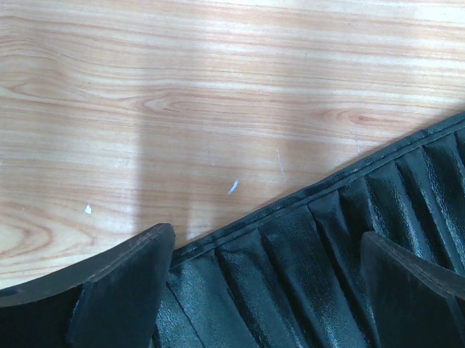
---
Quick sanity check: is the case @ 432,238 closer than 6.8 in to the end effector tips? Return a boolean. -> True
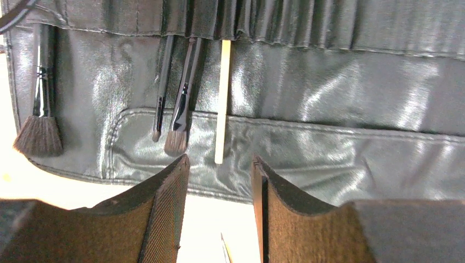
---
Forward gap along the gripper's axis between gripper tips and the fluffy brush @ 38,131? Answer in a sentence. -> Along the gripper's pointing direction, the fluffy brush @ 38,131 lies ahead of the fingertips by 2.2 in.
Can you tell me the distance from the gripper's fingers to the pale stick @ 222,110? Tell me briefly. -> Distance from the fingertips to the pale stick @ 222,110: 2.4 in.
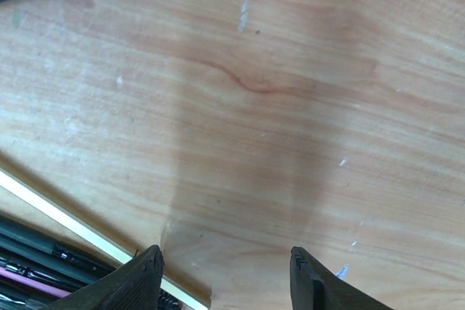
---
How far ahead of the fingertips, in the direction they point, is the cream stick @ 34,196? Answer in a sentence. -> The forward offset of the cream stick @ 34,196 from the gripper's fingertips along the approach axis is 0.5 in.
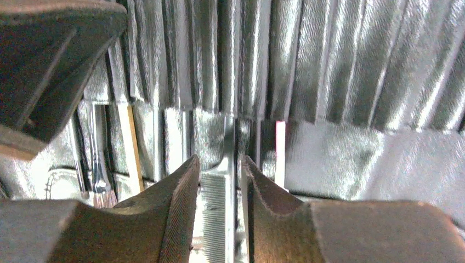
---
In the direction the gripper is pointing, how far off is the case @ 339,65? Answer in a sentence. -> To be level with the case @ 339,65, the gripper must still advance 0.8 in.
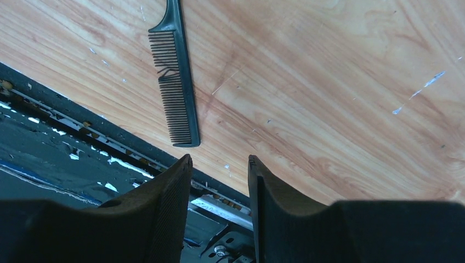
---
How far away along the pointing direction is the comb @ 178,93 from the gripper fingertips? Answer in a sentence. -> The axial distance from the jaws to the comb @ 178,93 is 2.1 in.
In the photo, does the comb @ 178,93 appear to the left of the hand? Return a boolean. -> True
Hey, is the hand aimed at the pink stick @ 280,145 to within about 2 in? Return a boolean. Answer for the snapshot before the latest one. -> True
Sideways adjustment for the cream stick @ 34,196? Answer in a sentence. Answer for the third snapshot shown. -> Laterally, the cream stick @ 34,196 lies away from the gripper tips by 2.8 in to the left.
